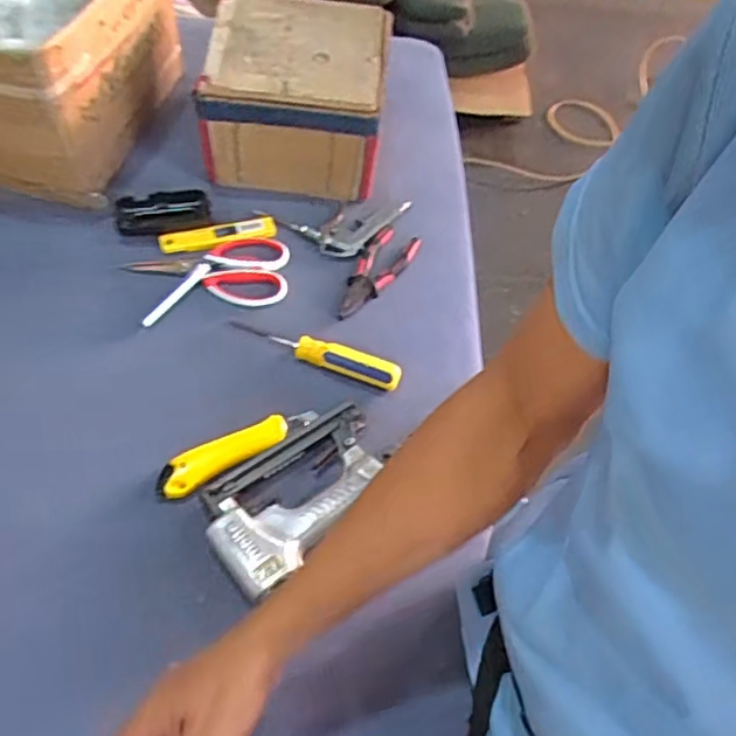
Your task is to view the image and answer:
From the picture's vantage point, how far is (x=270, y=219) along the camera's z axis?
0.822 m

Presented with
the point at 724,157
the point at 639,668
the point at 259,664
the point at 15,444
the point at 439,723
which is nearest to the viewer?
the point at 724,157

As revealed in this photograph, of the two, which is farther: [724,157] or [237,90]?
[237,90]

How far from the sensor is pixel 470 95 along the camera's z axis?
1847mm

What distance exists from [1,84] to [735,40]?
700 mm

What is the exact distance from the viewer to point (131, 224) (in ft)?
2.608

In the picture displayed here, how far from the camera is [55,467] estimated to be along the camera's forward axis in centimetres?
65.8

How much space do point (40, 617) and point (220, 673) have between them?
25.8cm

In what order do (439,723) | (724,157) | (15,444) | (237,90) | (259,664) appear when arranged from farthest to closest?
(237,90) > (15,444) > (439,723) > (259,664) > (724,157)

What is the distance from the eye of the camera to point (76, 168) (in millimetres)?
796

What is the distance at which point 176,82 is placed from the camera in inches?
37.04

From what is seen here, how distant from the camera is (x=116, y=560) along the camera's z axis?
0.603 metres

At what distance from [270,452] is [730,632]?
0.444 meters

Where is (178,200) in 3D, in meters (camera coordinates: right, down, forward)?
(-0.232, -0.203, 0.821)

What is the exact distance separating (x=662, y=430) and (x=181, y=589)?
45.0cm

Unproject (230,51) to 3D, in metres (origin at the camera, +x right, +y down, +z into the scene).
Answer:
(-0.158, -0.359, 0.785)

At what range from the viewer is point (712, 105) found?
0.242 m

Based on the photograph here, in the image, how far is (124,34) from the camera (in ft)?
2.547

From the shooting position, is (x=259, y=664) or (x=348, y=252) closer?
(x=259, y=664)

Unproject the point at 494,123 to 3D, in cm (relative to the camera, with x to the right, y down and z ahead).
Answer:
(34.9, -67.6, 192.0)

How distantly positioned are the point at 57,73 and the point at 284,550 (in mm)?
537

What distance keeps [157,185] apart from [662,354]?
0.713m

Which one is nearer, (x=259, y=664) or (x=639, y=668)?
(x=639, y=668)
